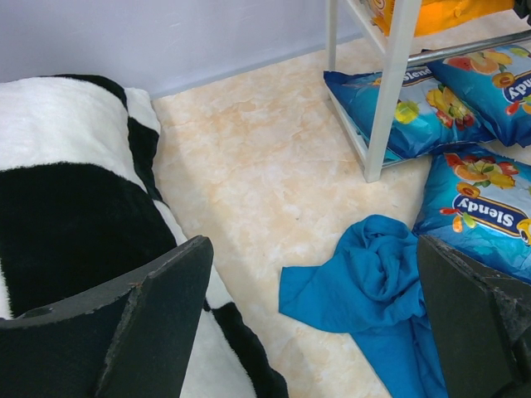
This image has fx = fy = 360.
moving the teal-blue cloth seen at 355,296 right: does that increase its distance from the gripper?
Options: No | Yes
Yes
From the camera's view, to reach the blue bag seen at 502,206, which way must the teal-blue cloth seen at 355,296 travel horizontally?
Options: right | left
right
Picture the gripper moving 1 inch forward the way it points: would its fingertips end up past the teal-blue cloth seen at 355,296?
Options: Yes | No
No
